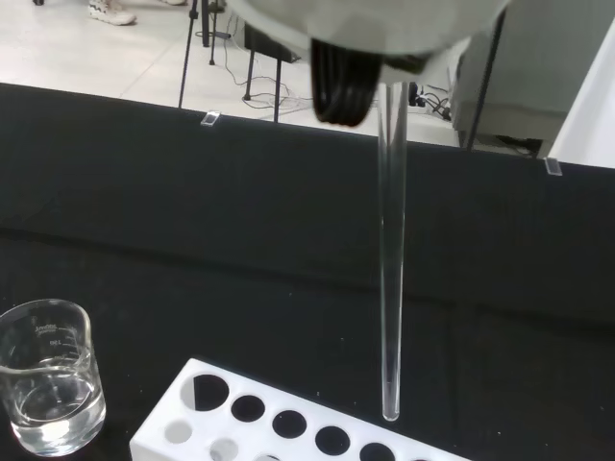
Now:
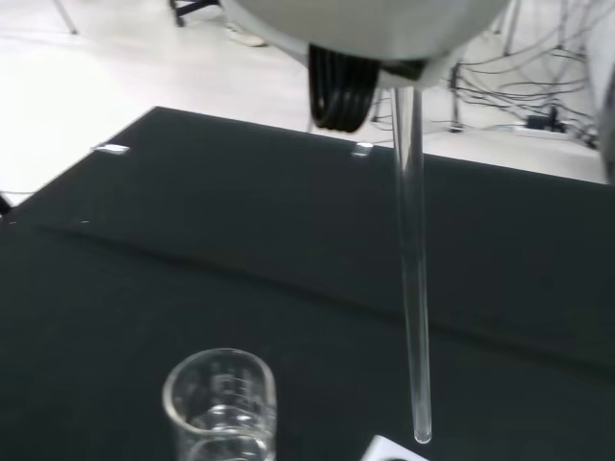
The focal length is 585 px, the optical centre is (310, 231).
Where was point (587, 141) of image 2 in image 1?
[443, 113]
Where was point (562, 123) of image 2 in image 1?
[421, 97]
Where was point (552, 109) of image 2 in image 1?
[413, 85]
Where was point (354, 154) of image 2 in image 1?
[203, 123]
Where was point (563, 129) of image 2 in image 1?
[422, 103]
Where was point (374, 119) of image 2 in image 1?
[248, 97]
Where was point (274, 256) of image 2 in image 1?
[115, 222]
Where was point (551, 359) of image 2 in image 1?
[366, 292]
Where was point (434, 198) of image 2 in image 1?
[275, 161]
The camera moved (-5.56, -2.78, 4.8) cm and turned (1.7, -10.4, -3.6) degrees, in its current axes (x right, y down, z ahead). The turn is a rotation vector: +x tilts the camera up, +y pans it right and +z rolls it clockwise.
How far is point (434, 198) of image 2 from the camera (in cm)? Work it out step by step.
Match in image 1: (275, 161)
Lens distortion: small
With the camera's turn undone = (275, 161) rotated by (-1.7, 10.4, 3.6) degrees = (385, 179)
Shift in x = 385 - 434 = -49 px
Pixels from centre = 385 - 310 = 75 px
Depth = (focal length * move right - pixels from centre * move ahead) / shift = (585 * (-5.56) - 75 * 4.8) / (-49) = (-3252.6 - 360) / (-49) = -3612.6 / (-49) = 73.7 cm
